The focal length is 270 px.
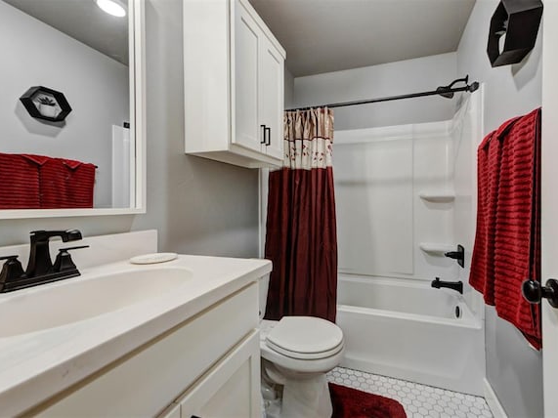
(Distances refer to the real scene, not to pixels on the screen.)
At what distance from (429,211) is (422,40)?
4.36ft

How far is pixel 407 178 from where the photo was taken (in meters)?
2.32

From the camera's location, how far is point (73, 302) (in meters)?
0.73

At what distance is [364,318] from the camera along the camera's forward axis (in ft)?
5.87

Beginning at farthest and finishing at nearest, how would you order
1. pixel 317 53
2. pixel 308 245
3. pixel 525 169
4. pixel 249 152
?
1. pixel 317 53
2. pixel 308 245
3. pixel 249 152
4. pixel 525 169

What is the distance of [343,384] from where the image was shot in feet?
5.50

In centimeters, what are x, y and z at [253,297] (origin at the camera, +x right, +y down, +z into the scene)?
(-8, 27, 85)

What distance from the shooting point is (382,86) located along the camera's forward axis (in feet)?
7.97

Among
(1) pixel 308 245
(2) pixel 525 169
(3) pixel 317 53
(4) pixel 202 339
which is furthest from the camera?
(3) pixel 317 53

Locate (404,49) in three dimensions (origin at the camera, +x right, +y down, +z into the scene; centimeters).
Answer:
(101, -129, 218)

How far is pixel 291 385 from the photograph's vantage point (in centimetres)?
137

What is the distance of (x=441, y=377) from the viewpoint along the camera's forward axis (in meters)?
1.61

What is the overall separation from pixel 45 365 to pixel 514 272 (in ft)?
4.20

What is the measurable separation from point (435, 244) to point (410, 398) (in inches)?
45.7

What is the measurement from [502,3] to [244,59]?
1.08m

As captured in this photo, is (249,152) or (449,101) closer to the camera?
(249,152)

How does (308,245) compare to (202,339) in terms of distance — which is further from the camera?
(308,245)

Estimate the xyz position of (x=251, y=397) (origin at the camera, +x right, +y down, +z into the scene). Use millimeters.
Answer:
(-83, 584, 850)

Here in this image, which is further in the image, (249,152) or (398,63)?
(398,63)

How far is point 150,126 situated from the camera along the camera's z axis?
3.81ft

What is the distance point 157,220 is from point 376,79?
88.1 inches

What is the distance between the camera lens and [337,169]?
257 cm

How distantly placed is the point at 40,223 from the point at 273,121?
117cm
